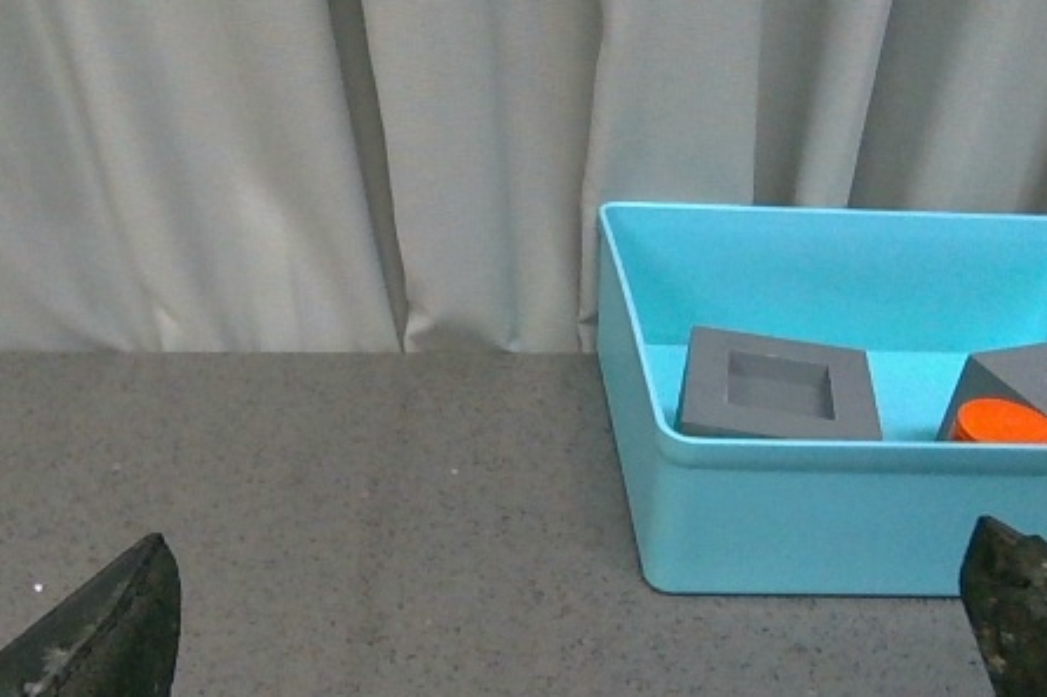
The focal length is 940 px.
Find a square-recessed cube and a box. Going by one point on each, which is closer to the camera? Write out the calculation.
Square-recessed cube: pixel (750, 383), depth ≈ 47.3 cm
Box: pixel (714, 498), depth ≈ 40.7 cm
Depths: 40.7 < 47.3
Closer to the camera: box
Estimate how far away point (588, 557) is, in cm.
47.4
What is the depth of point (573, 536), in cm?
48.7
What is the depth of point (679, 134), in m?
0.551
